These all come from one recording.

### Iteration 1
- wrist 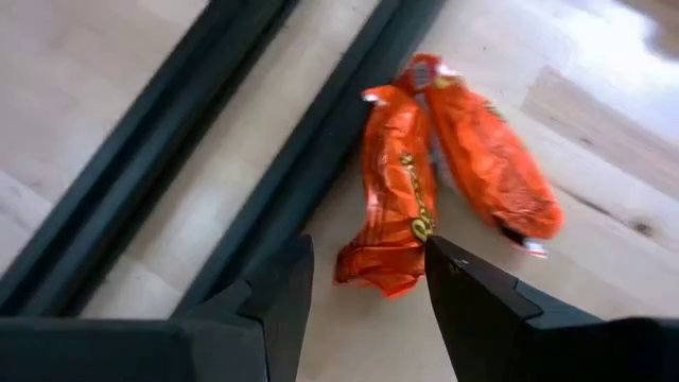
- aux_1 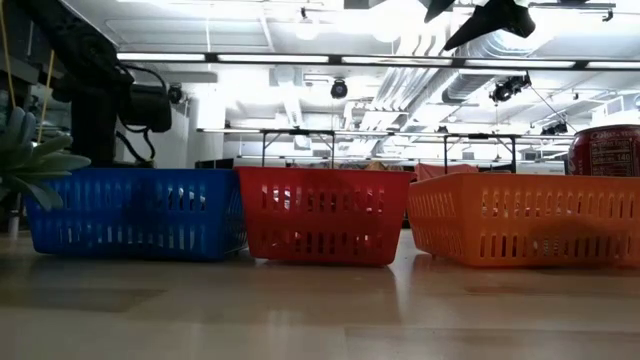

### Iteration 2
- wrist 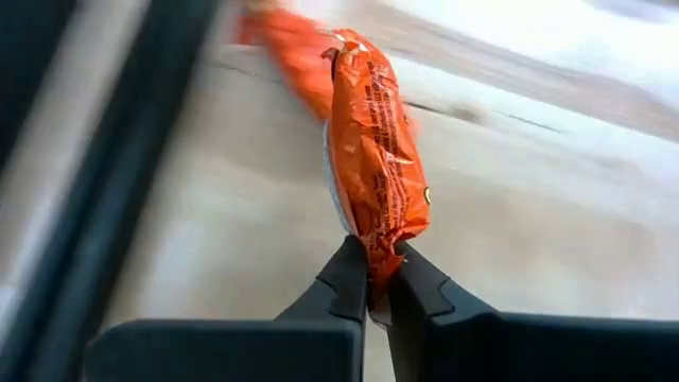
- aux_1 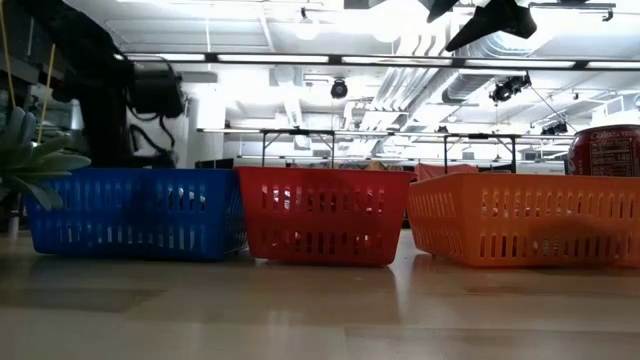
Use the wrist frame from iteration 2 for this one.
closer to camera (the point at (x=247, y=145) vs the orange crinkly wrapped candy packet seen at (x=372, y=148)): The orange crinkly wrapped candy packet seen at (x=372, y=148)

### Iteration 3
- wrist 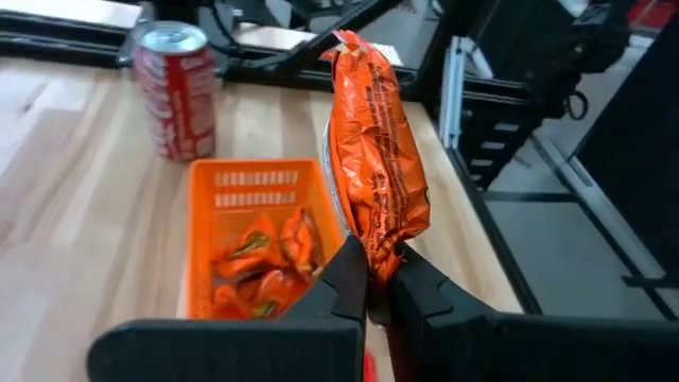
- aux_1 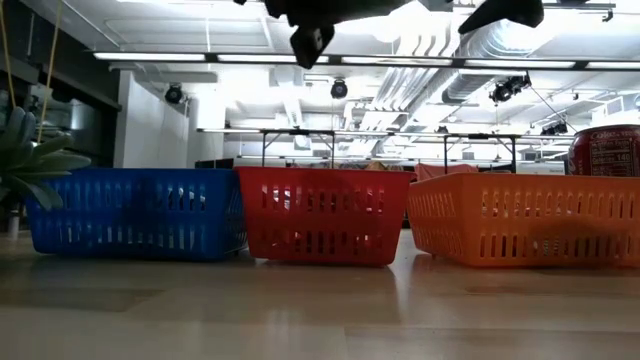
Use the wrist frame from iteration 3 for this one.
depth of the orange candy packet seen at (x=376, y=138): 3.6 inches
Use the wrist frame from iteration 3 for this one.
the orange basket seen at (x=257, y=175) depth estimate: 12.5 inches
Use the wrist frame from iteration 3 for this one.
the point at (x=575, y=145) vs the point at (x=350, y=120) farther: The point at (x=575, y=145)
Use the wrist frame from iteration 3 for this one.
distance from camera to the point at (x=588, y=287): 60.0 inches
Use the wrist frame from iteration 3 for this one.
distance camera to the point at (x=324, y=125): 18.0 inches
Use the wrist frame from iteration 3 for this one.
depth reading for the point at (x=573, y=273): 61.5 inches
